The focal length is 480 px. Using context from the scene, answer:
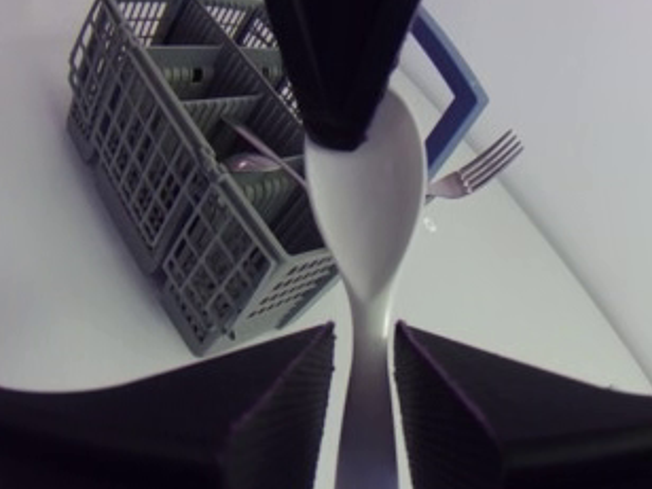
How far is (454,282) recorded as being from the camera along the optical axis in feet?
1.590

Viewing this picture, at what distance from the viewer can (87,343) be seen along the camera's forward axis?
249 mm

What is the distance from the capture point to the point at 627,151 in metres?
0.597

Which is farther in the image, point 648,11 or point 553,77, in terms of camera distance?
point 553,77

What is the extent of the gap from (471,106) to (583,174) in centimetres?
55.2

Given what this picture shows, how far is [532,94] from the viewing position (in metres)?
0.670

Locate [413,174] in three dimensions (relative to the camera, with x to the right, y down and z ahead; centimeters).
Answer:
(1.9, -1.5, 10.0)

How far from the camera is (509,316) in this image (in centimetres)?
50.2

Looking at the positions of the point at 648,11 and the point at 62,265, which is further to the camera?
the point at 648,11

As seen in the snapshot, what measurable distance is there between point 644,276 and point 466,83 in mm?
604

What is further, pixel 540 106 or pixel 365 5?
pixel 540 106

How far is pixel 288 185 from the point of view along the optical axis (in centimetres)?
28.1

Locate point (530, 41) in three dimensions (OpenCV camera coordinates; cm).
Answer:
(31.3, -31.4, 65.0)

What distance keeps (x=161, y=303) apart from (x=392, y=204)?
22.9 centimetres

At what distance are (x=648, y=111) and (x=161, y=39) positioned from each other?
0.636m

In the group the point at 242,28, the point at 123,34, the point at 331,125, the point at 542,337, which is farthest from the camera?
the point at 542,337

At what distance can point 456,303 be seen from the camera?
465 millimetres

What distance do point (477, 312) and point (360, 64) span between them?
1.403 ft

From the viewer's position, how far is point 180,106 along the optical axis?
0.741ft

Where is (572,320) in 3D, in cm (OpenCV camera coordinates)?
(33.0, 10.9, 58.6)

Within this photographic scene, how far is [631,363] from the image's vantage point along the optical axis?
2.036 ft

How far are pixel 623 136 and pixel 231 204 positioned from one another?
0.626 meters

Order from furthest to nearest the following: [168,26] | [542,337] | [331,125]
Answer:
1. [542,337]
2. [168,26]
3. [331,125]
